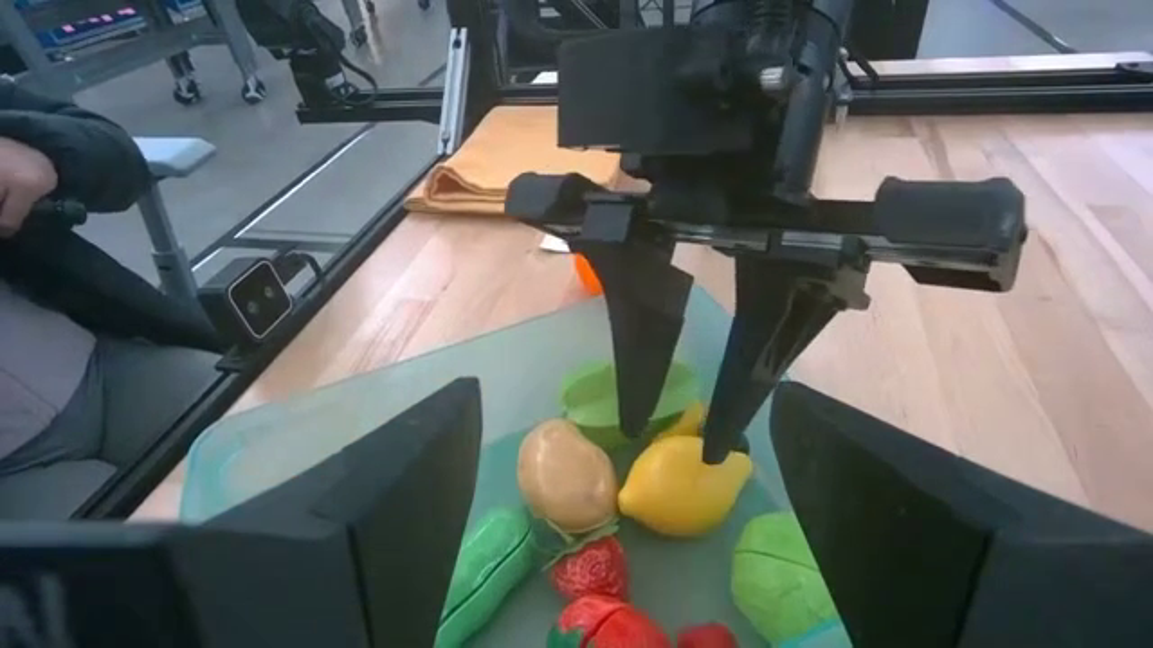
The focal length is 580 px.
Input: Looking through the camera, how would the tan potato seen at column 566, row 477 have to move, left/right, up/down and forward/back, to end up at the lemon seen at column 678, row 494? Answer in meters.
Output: right by 0.048 metres, then down by 0.003 metres, then back by 0.014 metres
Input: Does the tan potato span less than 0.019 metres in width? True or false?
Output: false
